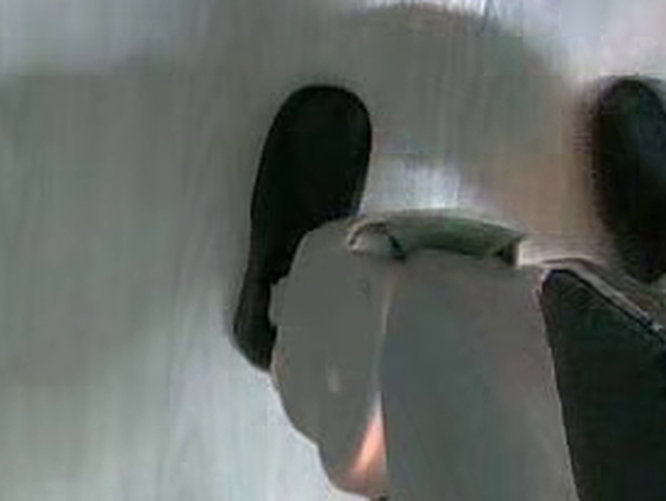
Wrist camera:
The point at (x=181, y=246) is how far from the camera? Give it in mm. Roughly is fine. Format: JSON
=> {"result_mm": 637}
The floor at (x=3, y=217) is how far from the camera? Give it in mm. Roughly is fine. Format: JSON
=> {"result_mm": 611}
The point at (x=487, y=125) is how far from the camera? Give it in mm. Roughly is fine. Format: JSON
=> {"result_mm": 660}
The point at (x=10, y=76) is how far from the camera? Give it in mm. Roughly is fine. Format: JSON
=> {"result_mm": 592}
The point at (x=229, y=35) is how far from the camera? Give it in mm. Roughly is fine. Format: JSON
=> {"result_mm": 616}
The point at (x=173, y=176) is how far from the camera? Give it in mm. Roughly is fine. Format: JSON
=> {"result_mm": 626}
